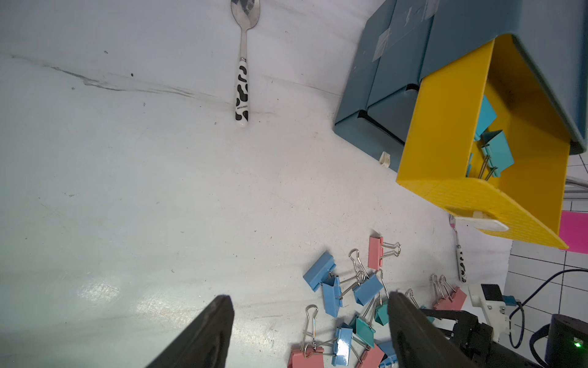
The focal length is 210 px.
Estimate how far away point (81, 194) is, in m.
0.202
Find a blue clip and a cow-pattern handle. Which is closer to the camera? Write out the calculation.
Blue clip: pixel (323, 266), depth ≈ 30.6 cm
Cow-pattern handle: pixel (242, 109), depth ≈ 26.1 cm
Compare the depths: 26.1 < 30.6
Answer: cow-pattern handle
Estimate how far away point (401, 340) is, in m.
0.080
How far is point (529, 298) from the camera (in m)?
0.592
